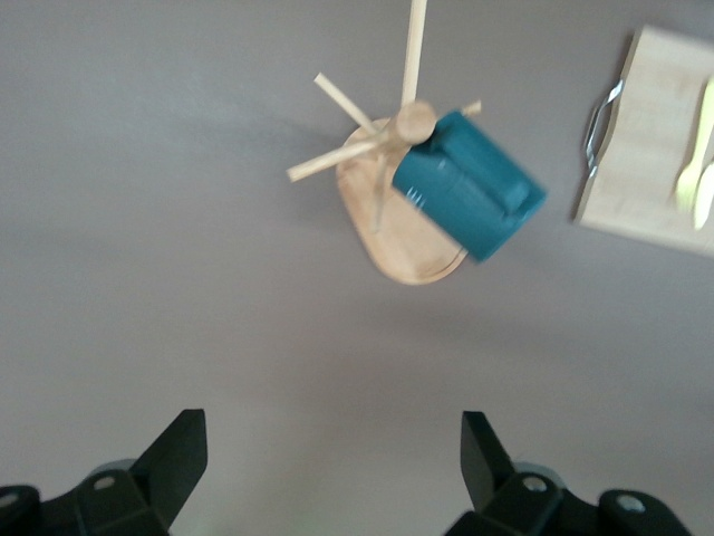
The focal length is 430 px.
- camera proximity the mug tree seen at 402,240 vs the cup seen at 469,185: the cup
- lens-to-point 269,275 distance: 571 mm
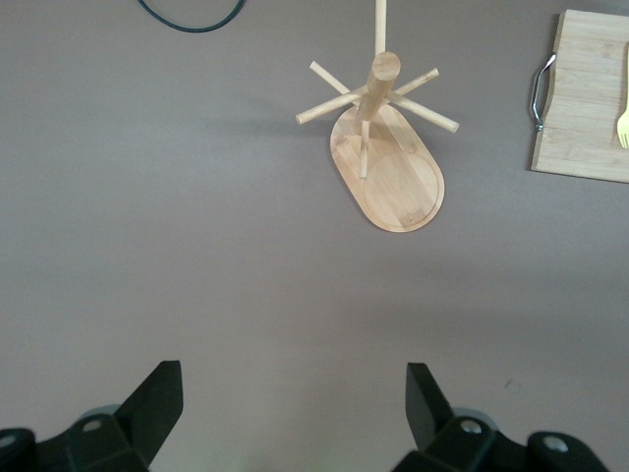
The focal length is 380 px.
- camera proximity point 473,281 vs point 161,411: point 161,411
- lens-to-point 372,323 distance: 640 mm
